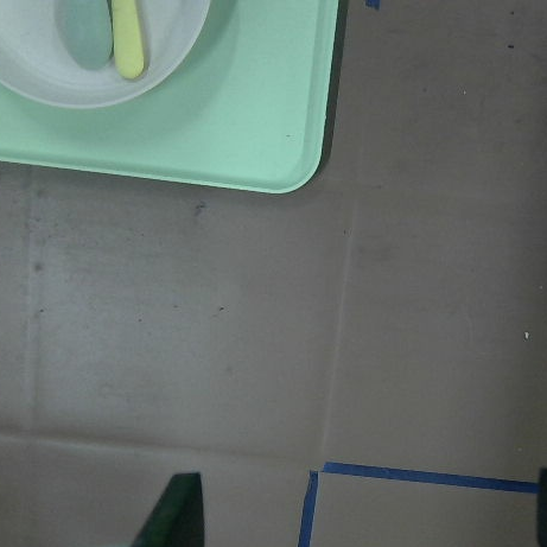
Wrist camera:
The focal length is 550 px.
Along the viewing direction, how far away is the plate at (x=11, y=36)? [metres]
About 0.414 metres from the camera.
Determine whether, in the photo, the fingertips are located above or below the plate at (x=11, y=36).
The fingertips appear below the plate at (x=11, y=36) in the photo.
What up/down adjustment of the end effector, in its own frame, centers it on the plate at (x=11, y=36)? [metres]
The gripper should go 0.216 metres up.
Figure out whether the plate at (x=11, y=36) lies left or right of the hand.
Left!
